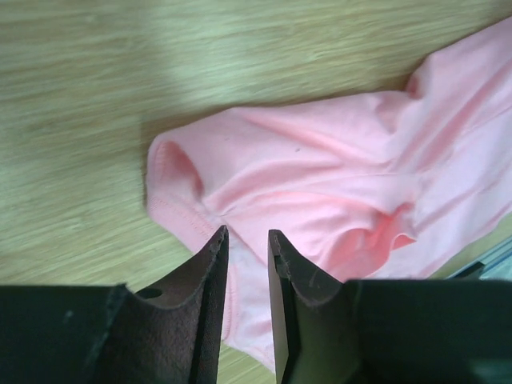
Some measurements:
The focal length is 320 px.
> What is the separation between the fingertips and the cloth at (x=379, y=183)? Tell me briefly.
6.2 inches from the fingertips.
